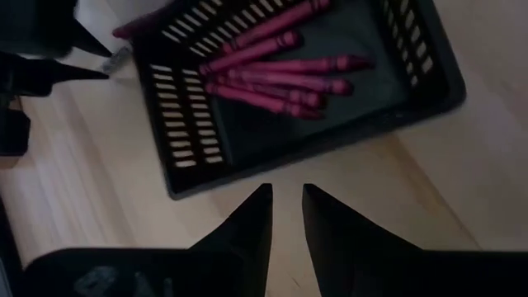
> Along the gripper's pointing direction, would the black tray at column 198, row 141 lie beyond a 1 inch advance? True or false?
True.
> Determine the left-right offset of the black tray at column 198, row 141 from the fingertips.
Left: 2.3 inches.
